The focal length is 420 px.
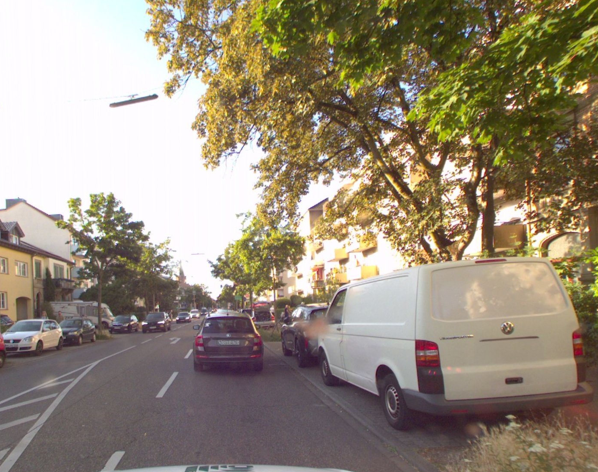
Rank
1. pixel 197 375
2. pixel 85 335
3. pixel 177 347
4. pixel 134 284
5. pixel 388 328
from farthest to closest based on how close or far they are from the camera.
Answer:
1. pixel 134 284
2. pixel 85 335
3. pixel 177 347
4. pixel 197 375
5. pixel 388 328

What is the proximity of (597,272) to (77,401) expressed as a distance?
9.29 meters

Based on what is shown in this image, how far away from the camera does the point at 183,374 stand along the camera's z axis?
9.21 metres

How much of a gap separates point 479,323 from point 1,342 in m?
13.2

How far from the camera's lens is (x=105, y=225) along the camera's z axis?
25.2 meters

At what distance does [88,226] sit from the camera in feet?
80.8

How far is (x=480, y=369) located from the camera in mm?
4707

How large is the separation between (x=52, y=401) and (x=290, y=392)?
14.0ft

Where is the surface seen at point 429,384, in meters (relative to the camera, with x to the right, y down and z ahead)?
(1.34, 1.57, 4.61)

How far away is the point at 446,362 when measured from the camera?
15.4 feet

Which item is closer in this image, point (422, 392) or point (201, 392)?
point (422, 392)

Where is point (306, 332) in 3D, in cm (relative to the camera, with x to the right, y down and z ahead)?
(13, 232, 1028)

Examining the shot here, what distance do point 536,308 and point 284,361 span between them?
26.3 feet

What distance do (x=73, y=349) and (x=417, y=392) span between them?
1737 centimetres

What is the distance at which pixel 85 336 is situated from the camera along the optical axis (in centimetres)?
1999

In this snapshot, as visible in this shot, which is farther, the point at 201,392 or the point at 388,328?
the point at 201,392

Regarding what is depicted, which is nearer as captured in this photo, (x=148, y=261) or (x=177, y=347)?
(x=177, y=347)

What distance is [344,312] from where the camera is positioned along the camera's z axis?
23.1ft

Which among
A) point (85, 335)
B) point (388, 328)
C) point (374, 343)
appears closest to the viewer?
point (388, 328)

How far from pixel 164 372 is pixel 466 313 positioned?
23.8ft

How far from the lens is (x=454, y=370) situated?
15.3 feet

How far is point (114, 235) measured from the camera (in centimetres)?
2509

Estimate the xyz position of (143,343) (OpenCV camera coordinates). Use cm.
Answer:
(-768, 513, 1904)
